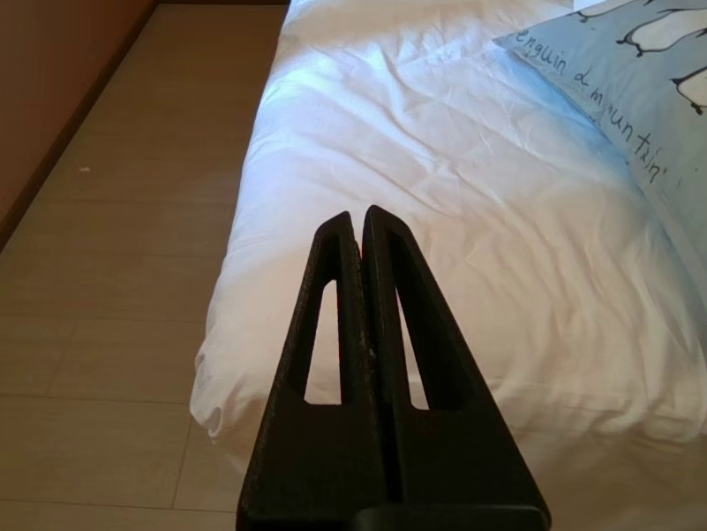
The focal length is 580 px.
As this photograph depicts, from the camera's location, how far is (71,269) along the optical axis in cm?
130.3

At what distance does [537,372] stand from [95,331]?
99.1 cm

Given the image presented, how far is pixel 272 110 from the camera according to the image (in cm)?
76.7

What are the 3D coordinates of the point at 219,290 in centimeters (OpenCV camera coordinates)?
(-13.3, 2.4, 55.4)

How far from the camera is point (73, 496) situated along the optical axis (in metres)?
0.944

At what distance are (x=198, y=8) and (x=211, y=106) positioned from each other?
81.6 centimetres

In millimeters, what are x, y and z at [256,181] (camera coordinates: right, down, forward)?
(-115, -100, 658)

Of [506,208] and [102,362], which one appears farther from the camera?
[102,362]

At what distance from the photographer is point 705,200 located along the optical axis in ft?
1.654

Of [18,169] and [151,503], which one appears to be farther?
[18,169]

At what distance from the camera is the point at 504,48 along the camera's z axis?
2.693 ft

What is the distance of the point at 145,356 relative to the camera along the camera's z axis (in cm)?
114.3

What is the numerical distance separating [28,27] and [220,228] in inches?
30.10

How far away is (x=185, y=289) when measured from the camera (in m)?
1.274

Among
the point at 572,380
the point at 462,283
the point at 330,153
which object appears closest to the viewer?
the point at 572,380

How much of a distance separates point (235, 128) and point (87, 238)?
58.9cm

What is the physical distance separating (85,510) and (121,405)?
0.200 metres

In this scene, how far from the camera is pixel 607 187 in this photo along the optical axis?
2.088 feet

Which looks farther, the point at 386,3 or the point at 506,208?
the point at 386,3

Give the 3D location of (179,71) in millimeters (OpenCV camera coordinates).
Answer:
(-624, -700, 1969)

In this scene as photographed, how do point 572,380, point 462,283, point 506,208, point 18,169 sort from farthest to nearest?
point 18,169 > point 506,208 > point 462,283 > point 572,380

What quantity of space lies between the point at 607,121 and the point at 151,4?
7.396 ft

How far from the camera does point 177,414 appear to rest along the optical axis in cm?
106.1
